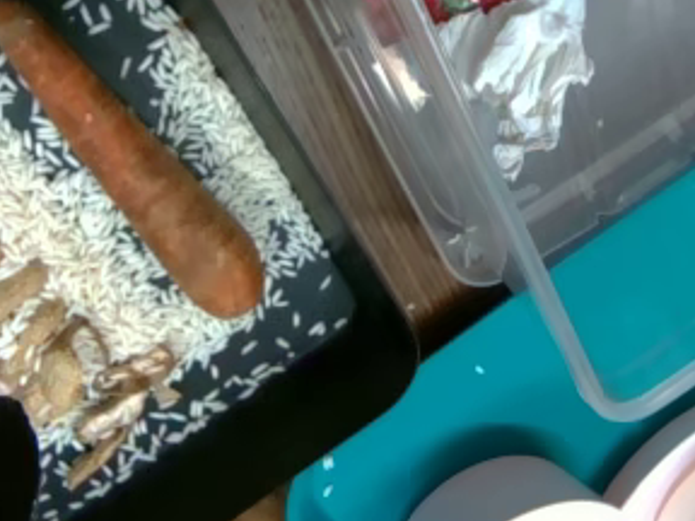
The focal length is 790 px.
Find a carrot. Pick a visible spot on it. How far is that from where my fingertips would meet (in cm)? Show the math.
Where the fingertips would meet: at (404, 442), depth ≈ 9.5 cm
Carrot: at (187, 230), depth ≈ 24.4 cm
Forward = object depth − fingertip depth = 24.4 − 9.5 = 14.9 cm
Right of the fingertips ≈ -6.9 cm
Down from the fingertips ≈ -1.3 cm
Total distance = √(forward² + right² + down²) = √(14.9² + (-6.9)² + (-1.3)²) = 16.5 cm
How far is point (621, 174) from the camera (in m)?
0.337
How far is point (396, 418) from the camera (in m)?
0.335
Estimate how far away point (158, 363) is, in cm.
27.9
